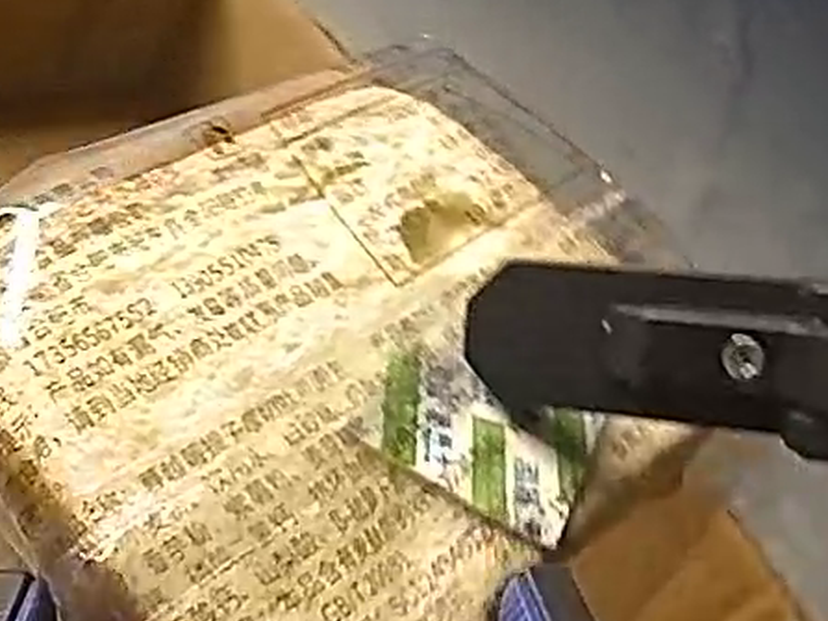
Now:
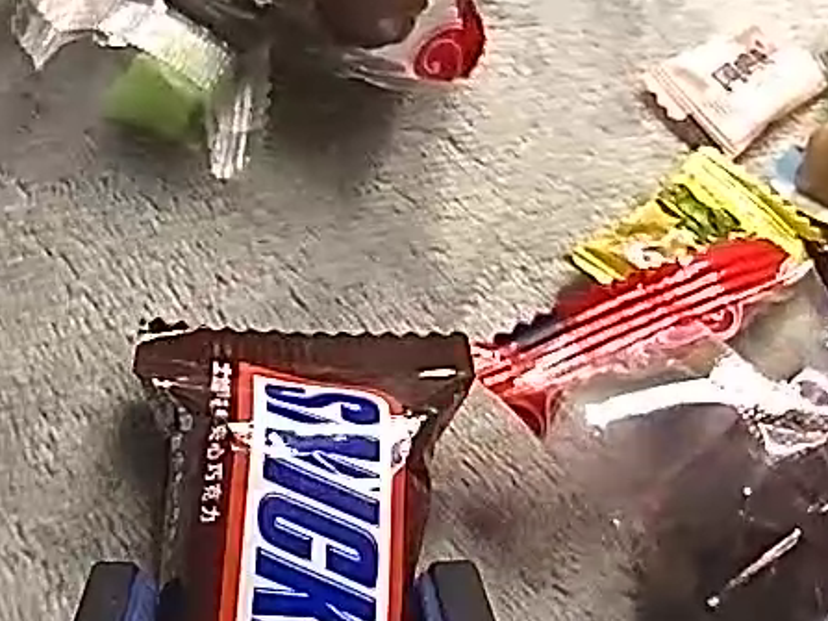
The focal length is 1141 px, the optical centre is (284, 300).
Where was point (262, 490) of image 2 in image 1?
out of view
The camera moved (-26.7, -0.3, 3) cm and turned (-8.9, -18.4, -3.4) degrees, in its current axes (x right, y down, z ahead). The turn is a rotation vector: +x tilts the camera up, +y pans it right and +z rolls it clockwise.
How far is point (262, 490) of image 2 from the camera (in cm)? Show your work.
Same point in image 1: out of view, so can't triangulate
Estimated depth ≈ 12.2 cm
